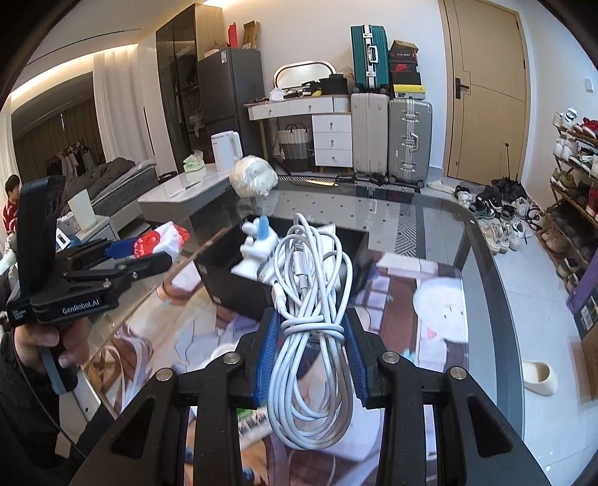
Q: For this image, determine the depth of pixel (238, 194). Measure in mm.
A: It's about 579mm away.
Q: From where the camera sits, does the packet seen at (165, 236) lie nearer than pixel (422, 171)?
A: yes
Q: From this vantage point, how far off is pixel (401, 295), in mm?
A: Around 279mm.
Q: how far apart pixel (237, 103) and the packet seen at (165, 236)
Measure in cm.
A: That's roughly 227cm.
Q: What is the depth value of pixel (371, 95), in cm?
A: About 140cm from the camera.
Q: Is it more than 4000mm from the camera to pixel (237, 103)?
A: no
